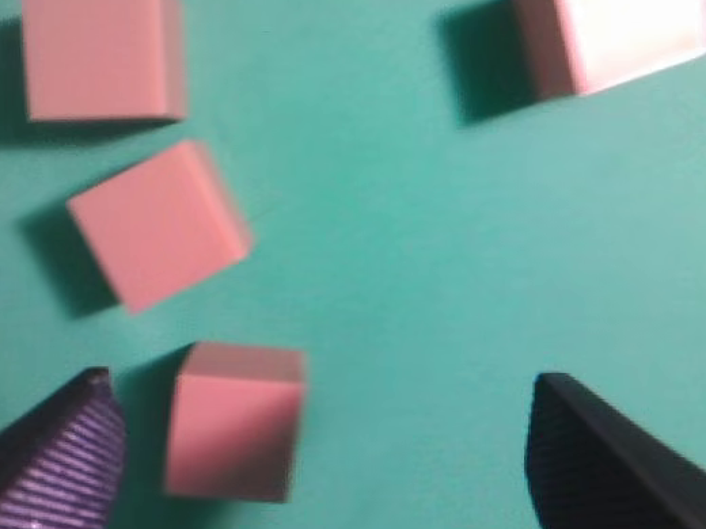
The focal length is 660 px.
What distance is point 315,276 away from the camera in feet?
0.604

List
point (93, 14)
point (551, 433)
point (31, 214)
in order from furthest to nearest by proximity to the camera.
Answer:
point (31, 214)
point (93, 14)
point (551, 433)

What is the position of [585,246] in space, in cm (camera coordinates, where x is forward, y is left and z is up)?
(19.0, -6.5, 0.5)

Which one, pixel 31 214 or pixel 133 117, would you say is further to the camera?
pixel 31 214

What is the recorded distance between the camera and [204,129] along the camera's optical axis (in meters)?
0.174

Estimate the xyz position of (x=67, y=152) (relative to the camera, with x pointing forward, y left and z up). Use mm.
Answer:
(170, 75, 29)

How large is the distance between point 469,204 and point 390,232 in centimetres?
2.3

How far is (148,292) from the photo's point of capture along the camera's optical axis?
0.151 metres

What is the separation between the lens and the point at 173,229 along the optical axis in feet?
0.487

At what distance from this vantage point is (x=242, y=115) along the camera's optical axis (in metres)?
0.174

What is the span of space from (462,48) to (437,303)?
70mm

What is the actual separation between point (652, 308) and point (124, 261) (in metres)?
0.145

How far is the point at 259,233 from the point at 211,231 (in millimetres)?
32

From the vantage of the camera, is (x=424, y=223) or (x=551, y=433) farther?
(x=424, y=223)

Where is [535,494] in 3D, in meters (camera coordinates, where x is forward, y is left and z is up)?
(0.113, -0.030, -0.037)

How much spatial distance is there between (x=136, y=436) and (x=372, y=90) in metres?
0.115

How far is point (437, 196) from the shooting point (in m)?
0.183

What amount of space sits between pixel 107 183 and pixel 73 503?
0.241 feet

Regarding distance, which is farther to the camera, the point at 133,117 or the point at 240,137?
the point at 240,137

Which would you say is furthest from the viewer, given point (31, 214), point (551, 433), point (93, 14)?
point (31, 214)

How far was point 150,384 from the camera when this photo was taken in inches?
7.27

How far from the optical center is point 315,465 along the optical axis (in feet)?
0.644

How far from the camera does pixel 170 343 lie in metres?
0.183
